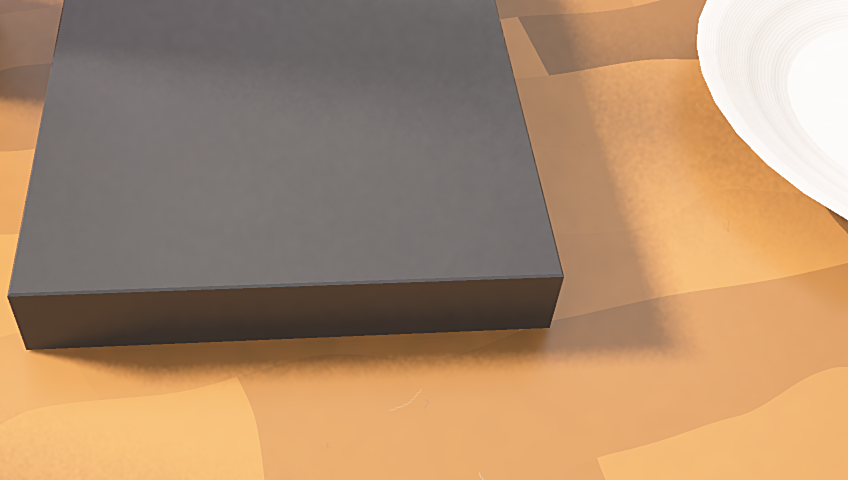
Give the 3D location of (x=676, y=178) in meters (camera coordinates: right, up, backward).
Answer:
(0.113, 0.028, -0.468)

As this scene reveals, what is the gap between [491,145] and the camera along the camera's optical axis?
0.424 meters

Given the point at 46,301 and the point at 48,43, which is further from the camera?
the point at 48,43

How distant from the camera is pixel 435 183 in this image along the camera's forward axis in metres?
0.408

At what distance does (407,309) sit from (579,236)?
0.305 ft

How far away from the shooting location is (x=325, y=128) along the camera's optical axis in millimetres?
423

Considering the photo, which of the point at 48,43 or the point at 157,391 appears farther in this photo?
the point at 48,43

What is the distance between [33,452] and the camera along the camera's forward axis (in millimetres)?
356

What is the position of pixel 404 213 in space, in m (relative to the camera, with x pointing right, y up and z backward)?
(-0.007, 0.010, -0.396)

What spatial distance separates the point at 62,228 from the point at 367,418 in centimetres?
13.0

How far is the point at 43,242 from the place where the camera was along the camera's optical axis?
0.373 meters

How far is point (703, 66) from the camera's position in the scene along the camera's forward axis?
0.485 m

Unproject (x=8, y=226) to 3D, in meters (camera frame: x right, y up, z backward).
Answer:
(-0.167, 0.005, -0.420)

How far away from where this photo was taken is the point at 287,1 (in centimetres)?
47.6

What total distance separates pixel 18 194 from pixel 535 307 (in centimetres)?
21.7

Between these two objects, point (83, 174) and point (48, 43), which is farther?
point (48, 43)

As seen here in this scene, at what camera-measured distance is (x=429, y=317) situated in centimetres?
39.3

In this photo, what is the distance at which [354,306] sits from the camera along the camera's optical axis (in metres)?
0.383

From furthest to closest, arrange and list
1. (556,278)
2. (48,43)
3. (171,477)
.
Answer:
1. (48,43)
2. (556,278)
3. (171,477)

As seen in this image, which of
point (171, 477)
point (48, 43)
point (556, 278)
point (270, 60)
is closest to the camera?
point (171, 477)

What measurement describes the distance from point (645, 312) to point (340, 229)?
0.416 ft

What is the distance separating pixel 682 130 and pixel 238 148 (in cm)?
20.9

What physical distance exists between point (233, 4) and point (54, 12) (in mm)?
102
